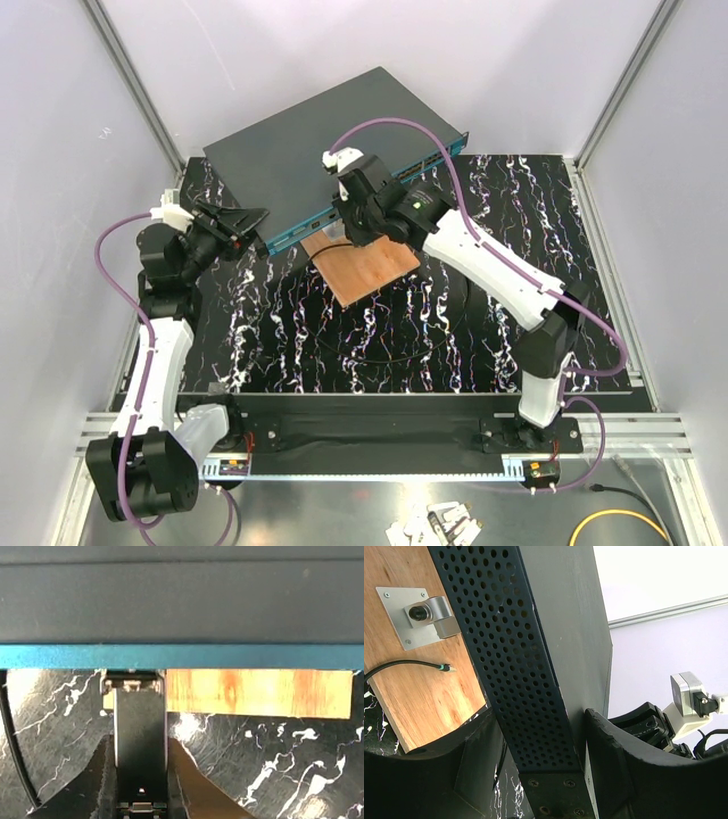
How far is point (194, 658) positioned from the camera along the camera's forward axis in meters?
0.08

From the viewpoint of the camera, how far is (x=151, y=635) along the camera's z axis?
82 millimetres

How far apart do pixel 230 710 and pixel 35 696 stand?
181 millimetres

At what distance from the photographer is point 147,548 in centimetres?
8.1

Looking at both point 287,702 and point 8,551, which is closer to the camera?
point 8,551

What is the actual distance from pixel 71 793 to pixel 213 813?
0.106 feet

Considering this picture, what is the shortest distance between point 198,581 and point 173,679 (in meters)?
0.31

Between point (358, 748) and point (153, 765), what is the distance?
1.123 ft

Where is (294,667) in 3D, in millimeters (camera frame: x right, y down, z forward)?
(21, -3, 84)

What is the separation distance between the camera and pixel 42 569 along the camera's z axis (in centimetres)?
8.1

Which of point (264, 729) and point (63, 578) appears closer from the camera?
point (63, 578)

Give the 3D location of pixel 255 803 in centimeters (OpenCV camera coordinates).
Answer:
(6.9, 11.4, 40.7)

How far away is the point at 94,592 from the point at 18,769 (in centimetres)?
35.2

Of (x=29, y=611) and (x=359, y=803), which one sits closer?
(x=29, y=611)

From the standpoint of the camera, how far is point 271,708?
393mm

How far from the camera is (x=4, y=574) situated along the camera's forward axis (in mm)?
81

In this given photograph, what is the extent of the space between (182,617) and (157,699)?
3.9cm

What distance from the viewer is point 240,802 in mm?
407

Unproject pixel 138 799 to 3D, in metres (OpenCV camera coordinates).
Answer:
(-0.012, 0.032, 0.116)

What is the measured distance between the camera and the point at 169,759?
12.0 centimetres

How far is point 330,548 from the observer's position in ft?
0.27
